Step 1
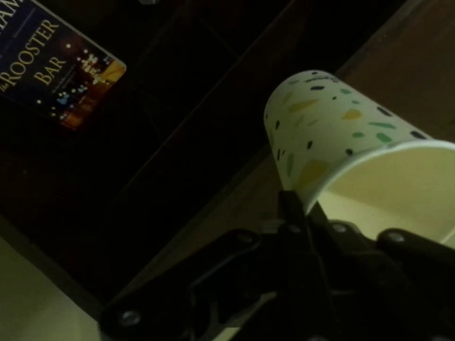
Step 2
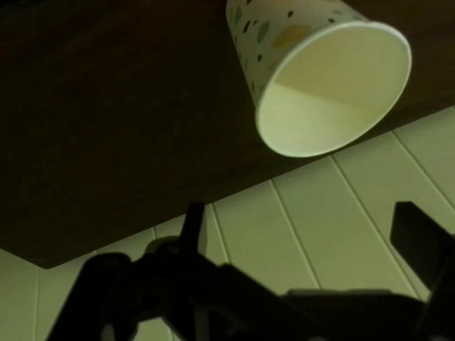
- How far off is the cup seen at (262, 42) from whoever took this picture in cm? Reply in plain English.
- I'd estimate 17.9 centimetres.
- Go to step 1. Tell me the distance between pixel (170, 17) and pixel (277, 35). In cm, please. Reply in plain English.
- Roughly 14.8 centimetres.
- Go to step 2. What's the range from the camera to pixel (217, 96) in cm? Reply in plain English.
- Its depth is about 30.2 centimetres.
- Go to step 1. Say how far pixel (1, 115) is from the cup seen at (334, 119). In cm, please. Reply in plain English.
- Looks like 36.5 centimetres.
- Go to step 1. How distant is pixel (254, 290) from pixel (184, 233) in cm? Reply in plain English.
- Close to 17.1 centimetres.
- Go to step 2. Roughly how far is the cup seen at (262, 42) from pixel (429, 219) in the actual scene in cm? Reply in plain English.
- That's roughly 11.4 centimetres.
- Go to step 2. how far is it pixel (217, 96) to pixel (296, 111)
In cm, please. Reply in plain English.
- Approximately 9.5 centimetres.
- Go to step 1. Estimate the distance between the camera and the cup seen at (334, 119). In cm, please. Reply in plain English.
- That's 16.9 centimetres.
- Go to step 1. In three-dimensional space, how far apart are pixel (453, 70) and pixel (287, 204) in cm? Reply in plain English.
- approx 25.1 centimetres
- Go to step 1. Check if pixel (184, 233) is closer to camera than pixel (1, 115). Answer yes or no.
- yes
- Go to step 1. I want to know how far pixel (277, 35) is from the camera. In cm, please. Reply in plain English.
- 33.9 centimetres, roughly.
